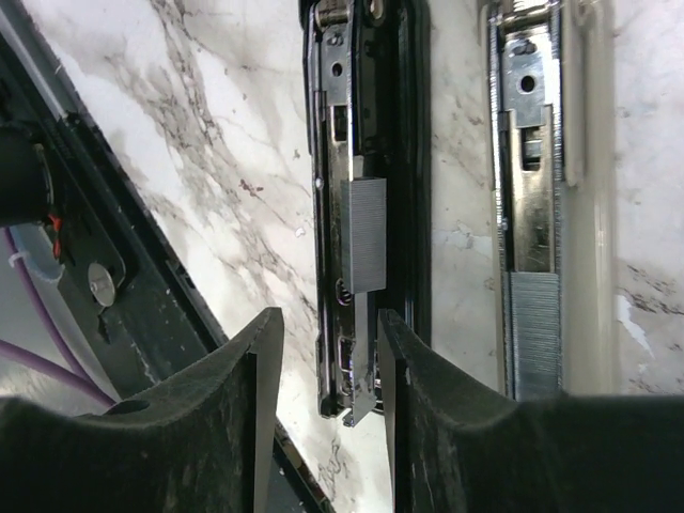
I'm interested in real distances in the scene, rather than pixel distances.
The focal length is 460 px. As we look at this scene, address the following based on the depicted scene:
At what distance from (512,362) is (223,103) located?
0.533 feet

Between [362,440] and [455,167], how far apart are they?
134 mm

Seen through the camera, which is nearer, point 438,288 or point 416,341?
point 416,341

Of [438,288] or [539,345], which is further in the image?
[438,288]

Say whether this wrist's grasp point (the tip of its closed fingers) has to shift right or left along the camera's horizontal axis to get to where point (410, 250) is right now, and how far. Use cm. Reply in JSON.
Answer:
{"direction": "right", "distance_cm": 2.7}

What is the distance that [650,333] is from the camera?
0.134 metres

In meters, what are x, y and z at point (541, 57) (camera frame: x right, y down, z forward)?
(0.048, -0.048, 0.109)

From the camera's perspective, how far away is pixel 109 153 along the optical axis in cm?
27.8

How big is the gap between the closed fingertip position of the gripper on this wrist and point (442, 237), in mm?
49

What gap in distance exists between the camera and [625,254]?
132mm

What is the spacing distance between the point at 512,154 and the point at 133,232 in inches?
9.54

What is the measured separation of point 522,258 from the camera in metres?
0.123

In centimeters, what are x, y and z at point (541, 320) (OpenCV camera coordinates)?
(5.4, 1.7, 12.4)

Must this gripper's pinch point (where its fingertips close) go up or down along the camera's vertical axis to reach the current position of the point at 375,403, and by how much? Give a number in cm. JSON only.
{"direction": "down", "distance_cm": 3.6}

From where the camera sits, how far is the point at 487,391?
0.266 ft

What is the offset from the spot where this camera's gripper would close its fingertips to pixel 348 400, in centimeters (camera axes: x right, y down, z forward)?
(0.6, 3.3, 1.9)

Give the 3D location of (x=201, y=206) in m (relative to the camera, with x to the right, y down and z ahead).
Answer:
(-0.072, -0.025, 0.238)

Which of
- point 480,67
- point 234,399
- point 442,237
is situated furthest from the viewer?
point 442,237

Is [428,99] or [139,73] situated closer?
[428,99]

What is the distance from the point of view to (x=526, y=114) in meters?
0.114

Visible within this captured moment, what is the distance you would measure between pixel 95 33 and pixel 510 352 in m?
0.263

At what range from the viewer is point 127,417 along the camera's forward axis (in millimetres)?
65

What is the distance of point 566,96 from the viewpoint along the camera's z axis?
0.359ft

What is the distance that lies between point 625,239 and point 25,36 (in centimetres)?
35.0

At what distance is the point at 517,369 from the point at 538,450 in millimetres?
103

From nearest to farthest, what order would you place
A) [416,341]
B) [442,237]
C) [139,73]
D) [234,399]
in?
[234,399] < [416,341] < [442,237] < [139,73]

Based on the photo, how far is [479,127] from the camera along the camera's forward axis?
147 mm
